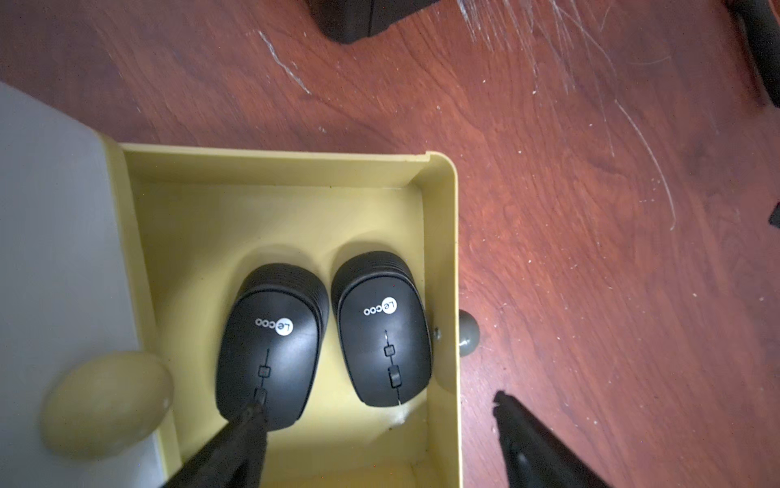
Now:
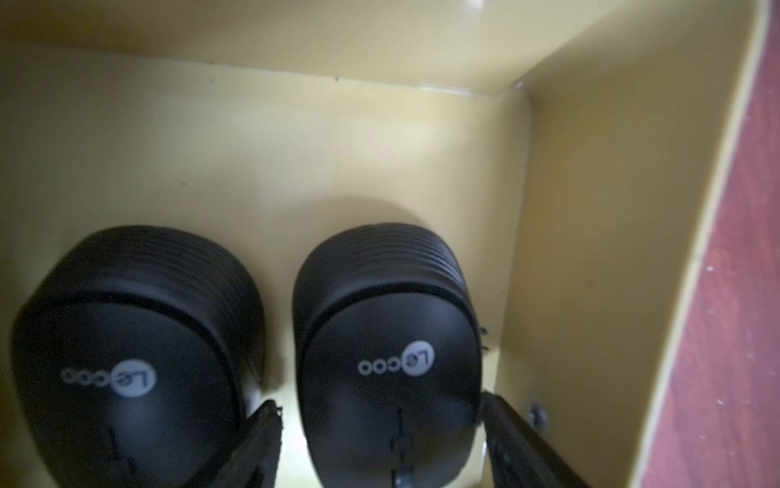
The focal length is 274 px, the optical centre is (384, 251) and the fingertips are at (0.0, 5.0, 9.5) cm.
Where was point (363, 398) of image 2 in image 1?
[364, 328]
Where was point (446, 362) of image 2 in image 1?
[402, 306]
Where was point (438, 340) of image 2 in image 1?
[397, 296]
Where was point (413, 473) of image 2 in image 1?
[399, 370]
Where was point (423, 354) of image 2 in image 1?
[391, 303]
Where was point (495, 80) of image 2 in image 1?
[402, 182]
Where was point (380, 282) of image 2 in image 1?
[367, 271]
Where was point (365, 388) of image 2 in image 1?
[368, 322]
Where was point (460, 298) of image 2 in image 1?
[404, 277]
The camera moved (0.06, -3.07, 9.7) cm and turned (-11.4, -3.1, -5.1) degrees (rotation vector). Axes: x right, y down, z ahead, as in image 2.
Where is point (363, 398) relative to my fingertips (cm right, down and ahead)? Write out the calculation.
Match in image 1: (364, 328)
Lens distortion: small
Without the rotation = (364, 328) rotated by (11.4, 3.1, 5.1) degrees = (375, 270)
Shift in y = 270 - 398 = -128 px
Pixels from centre = 270 - 251 = 19 px
Depth = (focal length * move down - pixels from centre * move ahead) / shift = (274 * (-3.07) - 19 * 9.7) / (-128) = (-841.18 - 184.3) / (-128) = -1025.48 / (-128) = 8.0 cm
Right of the camera ~ -0.6 cm
Down from the camera ~ 4.0 cm
Offset = (right, down, depth) - fingertips = (-0.6, 4.0, 8.0) - (0.0, 5.0, 9.5) = (-0.6, -1.0, -1.5) cm
Between the fingers? maybe
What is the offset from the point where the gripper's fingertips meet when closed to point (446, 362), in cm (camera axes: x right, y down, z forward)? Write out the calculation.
Match in image 1: (402, 306)
Lens distortion: small
Without the rotation = (402, 306) rotated by (11.4, 3.1, 5.1) degrees = (414, 253)
Shift in y = 253 - 362 = -109 px
Pixels from centre = 253 - 251 = 2 px
Depth = (focal length * move down - pixels from centre * move ahead) / shift = (274 * (-3.07) - 2 * 9.7) / (-109) = (-841.18 - 19.4) / (-109) = -860.58 / (-109) = 7.9 cm
Right of the camera ~ 1.8 cm
Down from the camera ~ 3.0 cm
Offset = (right, down, depth) - fingertips = (1.8, 3.0, 7.9) - (0.0, 5.0, 9.5) = (1.8, -2.0, -1.6) cm
Between the fingers? no
